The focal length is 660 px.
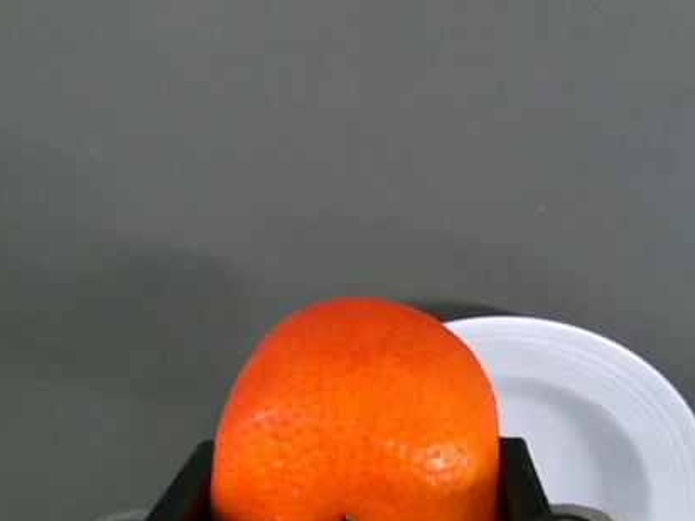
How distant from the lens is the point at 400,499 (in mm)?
131

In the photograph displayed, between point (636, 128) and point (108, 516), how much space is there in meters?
0.314

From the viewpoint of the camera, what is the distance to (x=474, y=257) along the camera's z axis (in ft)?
0.979

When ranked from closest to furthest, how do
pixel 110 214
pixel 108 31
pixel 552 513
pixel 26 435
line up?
pixel 552 513, pixel 108 31, pixel 110 214, pixel 26 435

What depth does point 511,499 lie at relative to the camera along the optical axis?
0.129 meters

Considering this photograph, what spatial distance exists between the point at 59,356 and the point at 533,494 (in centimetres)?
25.1

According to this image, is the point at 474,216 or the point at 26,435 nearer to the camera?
the point at 474,216

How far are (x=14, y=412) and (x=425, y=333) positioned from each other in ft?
0.821

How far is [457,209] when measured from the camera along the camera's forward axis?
29.2cm

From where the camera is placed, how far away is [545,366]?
11.10 inches

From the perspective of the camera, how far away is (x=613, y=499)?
0.316 meters

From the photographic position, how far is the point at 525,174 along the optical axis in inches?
11.33

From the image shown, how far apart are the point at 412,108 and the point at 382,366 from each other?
16.9cm

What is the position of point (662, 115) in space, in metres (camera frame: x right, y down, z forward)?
(0.141, -0.065, 0.280)

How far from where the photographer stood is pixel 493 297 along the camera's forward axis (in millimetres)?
304

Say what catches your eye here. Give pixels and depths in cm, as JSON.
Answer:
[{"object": "plate", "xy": [603, 420], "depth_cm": 29.5}, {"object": "orange", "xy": [358, 464], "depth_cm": 13.2}]

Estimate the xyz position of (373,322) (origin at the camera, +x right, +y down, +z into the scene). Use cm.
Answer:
(0.6, 1.4, 14.9)

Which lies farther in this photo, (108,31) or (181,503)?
(108,31)
